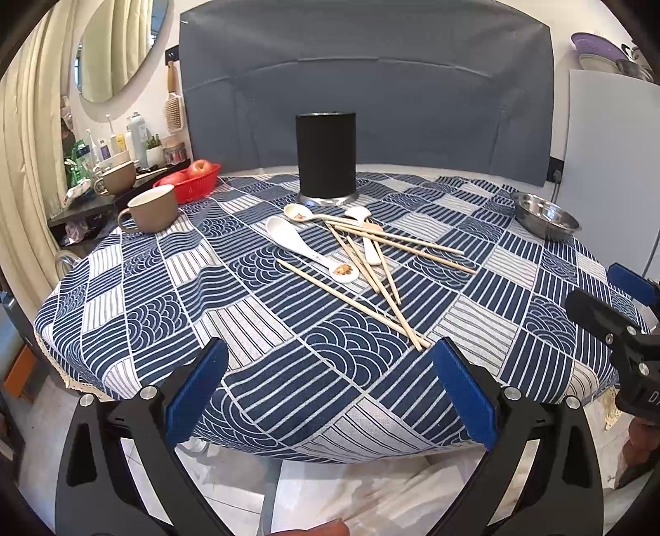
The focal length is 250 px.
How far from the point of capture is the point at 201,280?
0.264 metres

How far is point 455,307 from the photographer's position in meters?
0.223

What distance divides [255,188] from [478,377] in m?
0.572

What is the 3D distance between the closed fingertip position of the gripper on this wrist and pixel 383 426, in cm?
7.8

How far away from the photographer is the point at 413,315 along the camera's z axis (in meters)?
0.219

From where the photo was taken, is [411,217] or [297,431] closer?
[297,431]

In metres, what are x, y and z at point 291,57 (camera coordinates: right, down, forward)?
(-0.099, -0.558, 0.494)

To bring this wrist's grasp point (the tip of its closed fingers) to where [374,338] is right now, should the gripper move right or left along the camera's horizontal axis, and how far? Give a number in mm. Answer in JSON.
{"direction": "right", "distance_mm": 37}

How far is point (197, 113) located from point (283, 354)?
0.770 m

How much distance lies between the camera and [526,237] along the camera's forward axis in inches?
13.15

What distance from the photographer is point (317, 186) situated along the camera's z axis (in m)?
0.422

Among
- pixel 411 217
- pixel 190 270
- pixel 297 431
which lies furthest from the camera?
pixel 411 217

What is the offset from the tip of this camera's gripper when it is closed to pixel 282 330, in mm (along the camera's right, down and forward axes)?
(-40, 18, 81)

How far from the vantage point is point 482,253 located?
29.8cm

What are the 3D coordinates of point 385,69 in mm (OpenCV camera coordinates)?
(147, -516, 496)

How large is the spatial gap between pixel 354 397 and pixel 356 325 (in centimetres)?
6.9

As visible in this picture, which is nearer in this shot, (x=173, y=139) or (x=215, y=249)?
(x=215, y=249)

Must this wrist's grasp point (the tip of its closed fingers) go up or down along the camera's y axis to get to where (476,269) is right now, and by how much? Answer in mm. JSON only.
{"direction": "up", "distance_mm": 34}

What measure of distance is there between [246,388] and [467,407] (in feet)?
0.486

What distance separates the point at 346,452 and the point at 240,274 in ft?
0.707

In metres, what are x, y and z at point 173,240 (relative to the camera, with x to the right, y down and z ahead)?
(-0.246, -0.045, 0.345)

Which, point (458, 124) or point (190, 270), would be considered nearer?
point (190, 270)

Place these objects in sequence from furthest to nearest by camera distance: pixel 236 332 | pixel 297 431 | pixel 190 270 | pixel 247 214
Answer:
1. pixel 247 214
2. pixel 190 270
3. pixel 236 332
4. pixel 297 431

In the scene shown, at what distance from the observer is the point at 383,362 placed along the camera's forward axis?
0.181 metres

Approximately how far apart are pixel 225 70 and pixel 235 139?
0.228 meters

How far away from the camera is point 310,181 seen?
1.386 feet

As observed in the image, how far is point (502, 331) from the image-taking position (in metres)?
0.192
